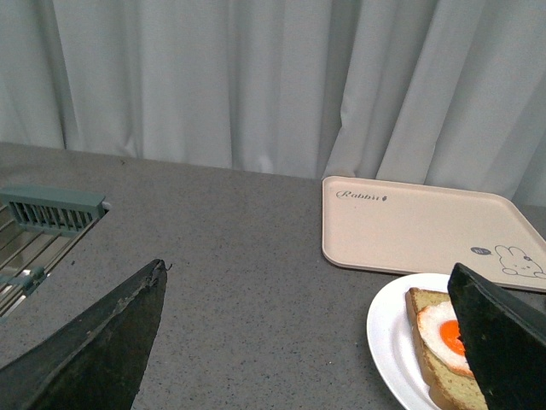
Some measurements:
Given 30 cm, is the spot at pixel (348, 221) nearer the camera than that? nope
nearer the camera? the spot at pixel (491, 353) or the green grille at (47, 218) spot at pixel (491, 353)
What margin of depth does the spot at pixel (84, 288) have over the plate at (388, 334)? Answer in cm. 6.1
Does the gap between the lens and the spot at pixel (304, 285) exceed 90 cm? nope
The spot at pixel (357, 29) — depth? Answer in cm. 54.2
